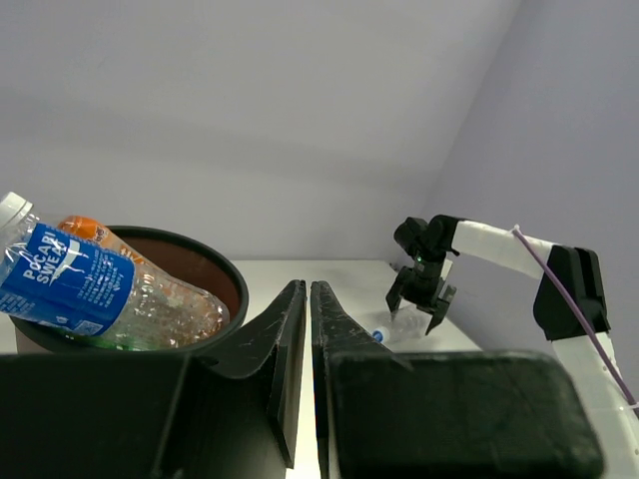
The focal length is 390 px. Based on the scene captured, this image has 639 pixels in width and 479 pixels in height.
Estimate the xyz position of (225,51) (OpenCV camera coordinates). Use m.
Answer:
(-0.168, -0.336, 0.671)

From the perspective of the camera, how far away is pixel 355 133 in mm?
897

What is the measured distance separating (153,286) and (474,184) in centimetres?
90.3

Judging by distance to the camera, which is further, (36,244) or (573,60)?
(573,60)

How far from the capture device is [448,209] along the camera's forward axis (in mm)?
1076

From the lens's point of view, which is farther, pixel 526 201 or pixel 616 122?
pixel 526 201

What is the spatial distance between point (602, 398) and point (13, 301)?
63.2 centimetres

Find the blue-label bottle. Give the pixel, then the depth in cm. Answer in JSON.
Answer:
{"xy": [62, 282], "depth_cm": 24.6}

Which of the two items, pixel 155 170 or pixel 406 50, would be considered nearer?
pixel 155 170

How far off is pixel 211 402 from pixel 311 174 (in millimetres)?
867

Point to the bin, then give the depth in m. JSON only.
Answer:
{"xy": [222, 267], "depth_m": 0.415}

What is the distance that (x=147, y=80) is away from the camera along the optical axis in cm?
63.5

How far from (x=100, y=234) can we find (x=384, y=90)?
72.3cm

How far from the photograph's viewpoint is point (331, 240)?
104.3cm

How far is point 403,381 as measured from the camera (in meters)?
0.033

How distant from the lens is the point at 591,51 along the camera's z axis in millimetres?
791

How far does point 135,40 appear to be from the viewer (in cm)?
59.9

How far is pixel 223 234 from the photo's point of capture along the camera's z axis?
2.827 feet

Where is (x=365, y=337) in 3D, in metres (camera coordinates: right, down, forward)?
(0.010, 0.021, 0.090)
